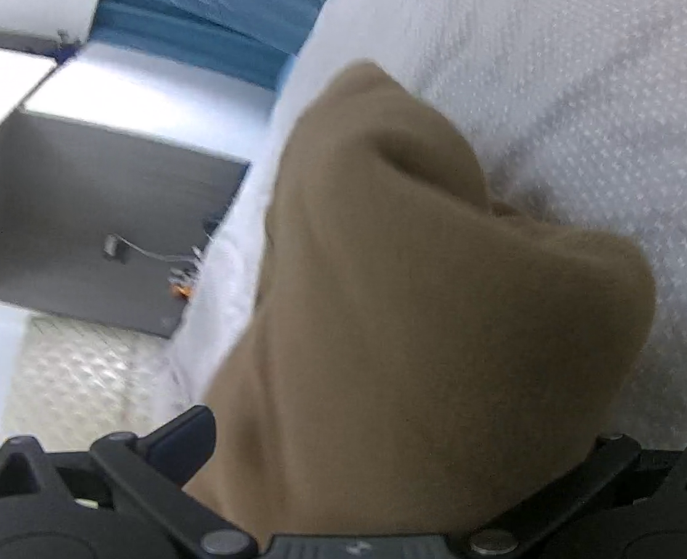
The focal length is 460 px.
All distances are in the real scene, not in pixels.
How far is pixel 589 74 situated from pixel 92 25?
2326mm

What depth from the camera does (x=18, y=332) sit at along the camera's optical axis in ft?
4.030

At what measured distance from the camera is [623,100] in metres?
0.129

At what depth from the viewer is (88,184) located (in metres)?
1.431

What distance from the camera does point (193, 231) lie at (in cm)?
162.7

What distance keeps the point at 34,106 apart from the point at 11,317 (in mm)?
709

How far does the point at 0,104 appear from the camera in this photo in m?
1.131

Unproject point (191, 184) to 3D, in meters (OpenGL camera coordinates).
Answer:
(-0.529, 0.333, -1.521)

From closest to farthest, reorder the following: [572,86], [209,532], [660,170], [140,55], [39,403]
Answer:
[209,532], [660,170], [572,86], [39,403], [140,55]

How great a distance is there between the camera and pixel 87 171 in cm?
139.6

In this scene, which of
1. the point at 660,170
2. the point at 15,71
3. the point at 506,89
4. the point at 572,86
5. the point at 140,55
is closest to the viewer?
the point at 660,170

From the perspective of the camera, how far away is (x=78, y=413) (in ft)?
3.495

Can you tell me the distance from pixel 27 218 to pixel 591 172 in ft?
5.986

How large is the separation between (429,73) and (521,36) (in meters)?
0.088

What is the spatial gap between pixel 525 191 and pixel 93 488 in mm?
175

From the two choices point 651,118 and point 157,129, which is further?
point 157,129

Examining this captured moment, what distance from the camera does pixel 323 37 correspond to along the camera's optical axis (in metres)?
0.570

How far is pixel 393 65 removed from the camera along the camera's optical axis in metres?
0.327

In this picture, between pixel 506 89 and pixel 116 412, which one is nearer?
pixel 506 89

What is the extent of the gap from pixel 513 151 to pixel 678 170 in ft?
0.270

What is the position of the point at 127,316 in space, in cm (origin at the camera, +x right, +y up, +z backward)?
(-71.8, -11.5, -140.0)

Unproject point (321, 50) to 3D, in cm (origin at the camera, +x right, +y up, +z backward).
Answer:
(-3.2, 30.7, -56.2)
